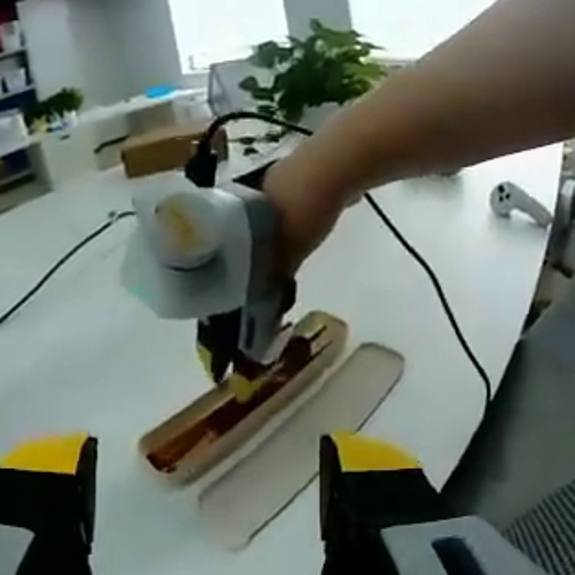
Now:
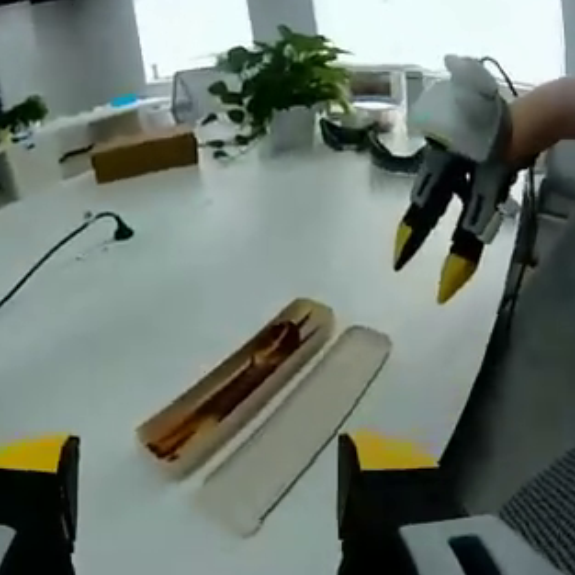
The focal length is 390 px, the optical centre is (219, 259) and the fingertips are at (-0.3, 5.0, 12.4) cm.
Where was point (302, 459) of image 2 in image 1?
[302, 477]
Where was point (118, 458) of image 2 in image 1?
[121, 467]
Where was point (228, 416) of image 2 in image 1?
[231, 430]
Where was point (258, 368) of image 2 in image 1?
[265, 383]
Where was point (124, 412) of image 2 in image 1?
[131, 420]
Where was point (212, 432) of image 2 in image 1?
[212, 446]
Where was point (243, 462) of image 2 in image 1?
[243, 475]
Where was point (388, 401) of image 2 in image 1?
[399, 419]
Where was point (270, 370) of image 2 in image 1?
[278, 385]
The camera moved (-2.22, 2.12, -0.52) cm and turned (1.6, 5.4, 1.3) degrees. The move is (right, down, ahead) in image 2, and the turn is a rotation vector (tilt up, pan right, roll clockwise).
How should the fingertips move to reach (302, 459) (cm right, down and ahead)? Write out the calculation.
Same point in image 1: (302, 477)
Lens distortion: too large to triangulate
Depth by eye ~ 27.8 cm
Right of the camera ~ 6.6 cm
Down from the camera ~ 16.1 cm
Offset = (right, down, depth) - fingertips = (6.6, 16.1, 27.8) - (-0.3, 5.0, 12.4) = (6.9, 11.1, 15.4) cm
Between the fingers? no
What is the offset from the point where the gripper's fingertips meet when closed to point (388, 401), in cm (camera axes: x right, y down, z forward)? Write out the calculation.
Same point in image 1: (399, 419)
Lens distortion: too large to triangulate
Depth by eye ~ 31.2 cm
Right of the camera ~ 15.3 cm
Down from the camera ~ 12.9 cm
Offset = (right, down, depth) - fingertips = (15.3, 12.9, 31.2) - (-0.3, 5.0, 12.4) = (15.6, 7.9, 18.8) cm
Between the fingers? no
